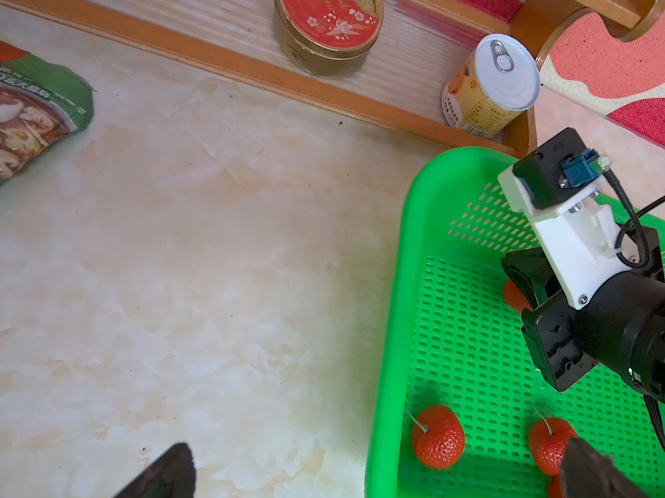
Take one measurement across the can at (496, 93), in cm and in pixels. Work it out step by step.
True size ≈ 6.7 cm
Edges: (463, 66), (520, 112)
Apparent size = √((520 - 463)² + (112 - 66)²) = 73 px
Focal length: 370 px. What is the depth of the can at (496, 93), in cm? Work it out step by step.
Depth = focal length × true size / apparent size = 370 × 6.7 / 73 = 34.0 cm
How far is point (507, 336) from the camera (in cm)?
33.4
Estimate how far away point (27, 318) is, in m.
0.23
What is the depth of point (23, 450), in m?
0.21
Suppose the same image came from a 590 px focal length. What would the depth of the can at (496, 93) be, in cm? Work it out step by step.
Depth = focal length × true size / apparent size = 590 × 6.7 / 73 = 54.2 cm
